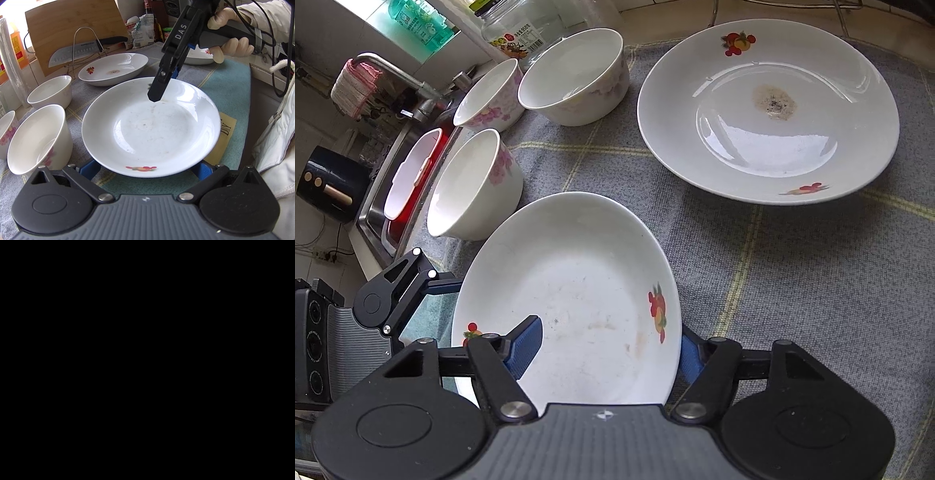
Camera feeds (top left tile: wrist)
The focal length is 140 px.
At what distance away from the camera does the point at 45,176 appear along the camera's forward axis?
7.2 cm

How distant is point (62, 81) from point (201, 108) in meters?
0.29

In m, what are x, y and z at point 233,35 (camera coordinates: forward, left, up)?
(0.131, -0.120, 0.120)

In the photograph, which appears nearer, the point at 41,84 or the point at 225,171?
the point at 225,171

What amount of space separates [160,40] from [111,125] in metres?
0.55

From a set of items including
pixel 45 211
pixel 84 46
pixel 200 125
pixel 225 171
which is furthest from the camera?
pixel 84 46

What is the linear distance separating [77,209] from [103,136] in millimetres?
123

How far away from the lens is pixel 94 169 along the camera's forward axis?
4.59 inches

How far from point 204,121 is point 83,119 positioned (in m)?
0.15

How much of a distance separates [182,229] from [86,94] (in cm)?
30.2

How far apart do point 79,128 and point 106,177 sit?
10.6 centimetres

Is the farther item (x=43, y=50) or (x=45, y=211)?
(x=43, y=50)

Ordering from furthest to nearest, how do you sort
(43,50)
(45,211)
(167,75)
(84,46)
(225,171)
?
(84,46)
(43,50)
(167,75)
(225,171)
(45,211)

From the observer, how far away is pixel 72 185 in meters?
0.08

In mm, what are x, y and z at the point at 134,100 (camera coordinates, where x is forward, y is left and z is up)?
(228, 20, 38)

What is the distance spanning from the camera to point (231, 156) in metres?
0.14

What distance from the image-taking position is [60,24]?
10.82 inches

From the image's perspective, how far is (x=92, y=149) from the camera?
13.5cm

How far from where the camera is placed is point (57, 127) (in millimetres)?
173

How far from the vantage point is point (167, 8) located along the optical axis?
6.91 inches

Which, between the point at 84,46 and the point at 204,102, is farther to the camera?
the point at 84,46

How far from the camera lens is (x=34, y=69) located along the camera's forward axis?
12.42 inches

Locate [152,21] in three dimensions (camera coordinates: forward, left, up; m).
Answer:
(0.485, -0.028, 0.449)
